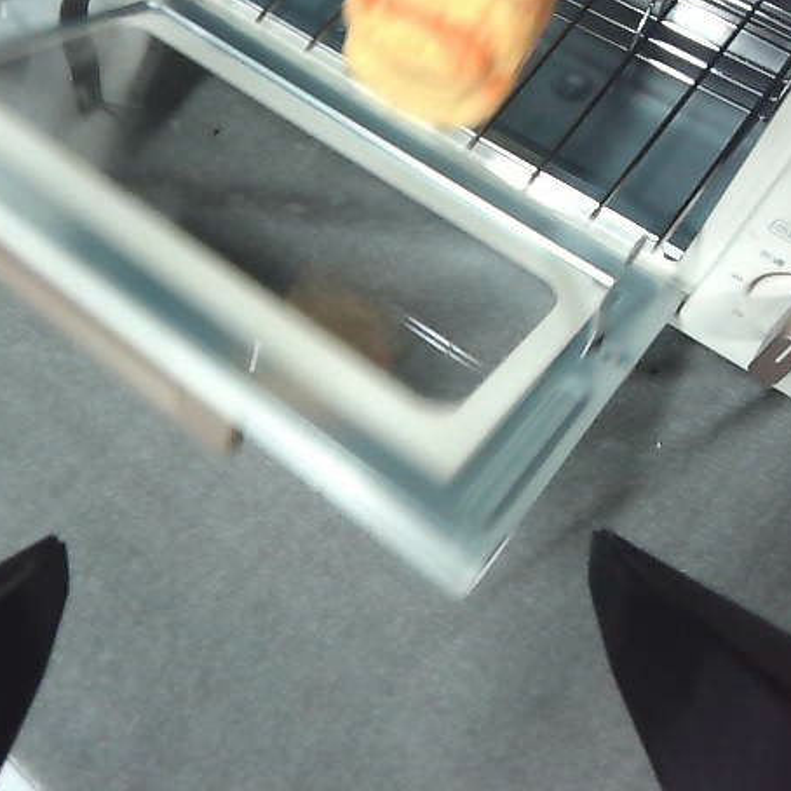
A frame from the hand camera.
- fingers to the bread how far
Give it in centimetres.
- 18.6 centimetres
